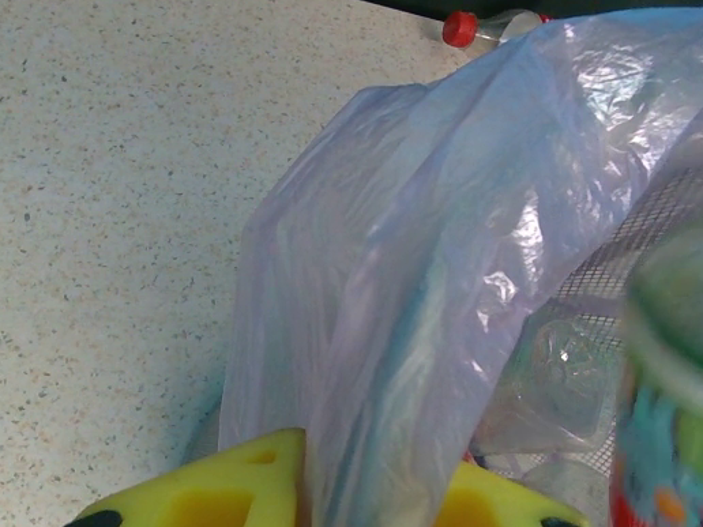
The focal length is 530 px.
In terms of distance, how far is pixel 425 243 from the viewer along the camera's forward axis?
0.07m

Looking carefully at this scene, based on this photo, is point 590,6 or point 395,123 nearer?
point 395,123

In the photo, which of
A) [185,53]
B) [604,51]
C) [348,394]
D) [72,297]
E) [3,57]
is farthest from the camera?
[185,53]

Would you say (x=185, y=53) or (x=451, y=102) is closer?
(x=451, y=102)

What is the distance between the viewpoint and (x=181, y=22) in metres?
0.41

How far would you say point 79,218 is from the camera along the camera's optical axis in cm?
32.9

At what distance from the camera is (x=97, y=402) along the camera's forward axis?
0.989ft

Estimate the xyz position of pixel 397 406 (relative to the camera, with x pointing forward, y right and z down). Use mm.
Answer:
(61, 5, 16)

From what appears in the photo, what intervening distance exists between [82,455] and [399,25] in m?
0.45

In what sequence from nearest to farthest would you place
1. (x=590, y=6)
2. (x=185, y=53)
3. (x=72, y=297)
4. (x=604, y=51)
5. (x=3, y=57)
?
1. (x=604, y=51)
2. (x=72, y=297)
3. (x=3, y=57)
4. (x=185, y=53)
5. (x=590, y=6)

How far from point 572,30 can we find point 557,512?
75 mm

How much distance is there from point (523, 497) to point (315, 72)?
43.0 centimetres

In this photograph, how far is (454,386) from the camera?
6.4 centimetres

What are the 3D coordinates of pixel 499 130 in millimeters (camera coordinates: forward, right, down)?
(78, 21, -19)

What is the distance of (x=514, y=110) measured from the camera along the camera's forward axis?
0.263ft

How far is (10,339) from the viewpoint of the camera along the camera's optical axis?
29.2 centimetres

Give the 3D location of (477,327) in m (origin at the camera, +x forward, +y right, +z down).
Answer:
(0.066, 0.015, 0.008)

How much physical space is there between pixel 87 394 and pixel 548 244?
30.2cm

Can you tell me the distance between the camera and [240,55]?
0.42 m

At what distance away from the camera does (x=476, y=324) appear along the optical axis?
66mm

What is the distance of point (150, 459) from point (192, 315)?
0.298 ft

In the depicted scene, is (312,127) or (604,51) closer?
(604,51)

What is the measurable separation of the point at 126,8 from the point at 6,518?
13.82 inches
